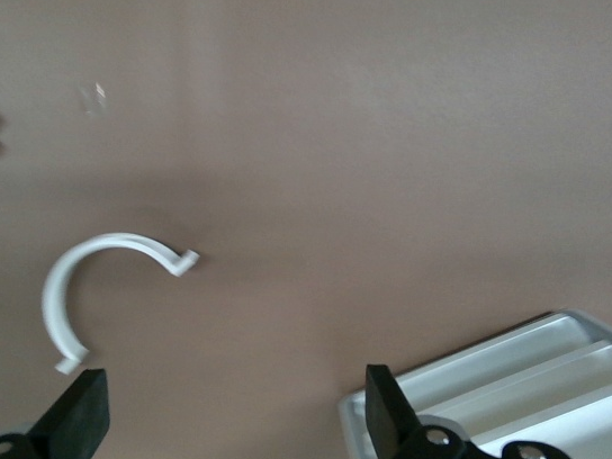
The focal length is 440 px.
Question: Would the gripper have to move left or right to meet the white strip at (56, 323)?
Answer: That's left.

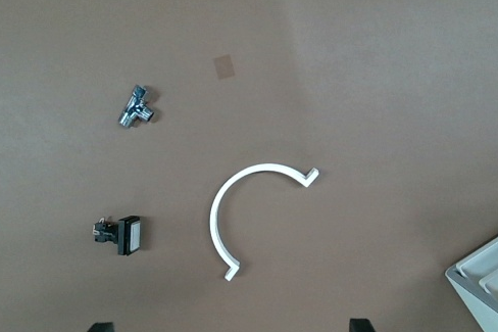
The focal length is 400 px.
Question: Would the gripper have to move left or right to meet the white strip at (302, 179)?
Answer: That's right.

